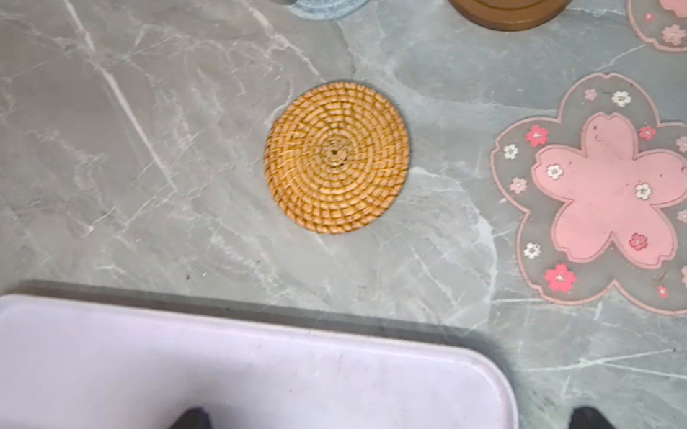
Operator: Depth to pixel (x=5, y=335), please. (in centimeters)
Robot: 38.4 cm
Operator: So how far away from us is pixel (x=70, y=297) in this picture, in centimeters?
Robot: 38.3 cm
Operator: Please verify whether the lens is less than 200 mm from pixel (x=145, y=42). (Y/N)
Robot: N
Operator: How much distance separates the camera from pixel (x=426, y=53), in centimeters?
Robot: 35.7 cm
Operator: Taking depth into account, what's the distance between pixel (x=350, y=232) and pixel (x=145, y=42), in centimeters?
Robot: 23.7 cm
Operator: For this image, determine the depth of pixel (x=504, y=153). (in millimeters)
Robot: 327 mm
